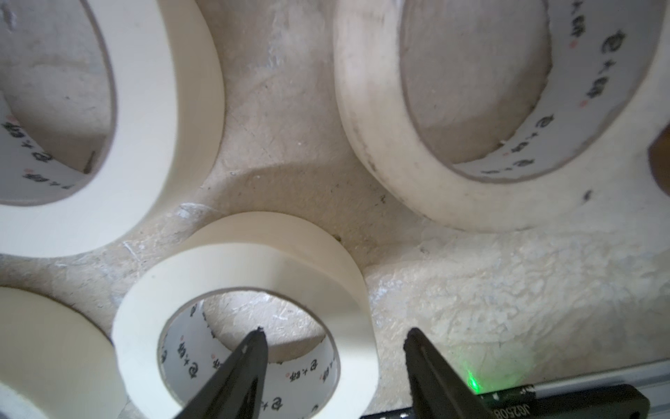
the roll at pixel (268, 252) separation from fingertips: 44 millimetres
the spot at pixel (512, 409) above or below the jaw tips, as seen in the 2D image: below
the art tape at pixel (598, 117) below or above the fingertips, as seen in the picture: above
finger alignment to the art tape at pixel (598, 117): 94 millimetres to the right / 78 millimetres up
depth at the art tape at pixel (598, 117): 83 millimetres
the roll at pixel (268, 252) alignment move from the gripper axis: 25 millimetres to the left / 34 millimetres up
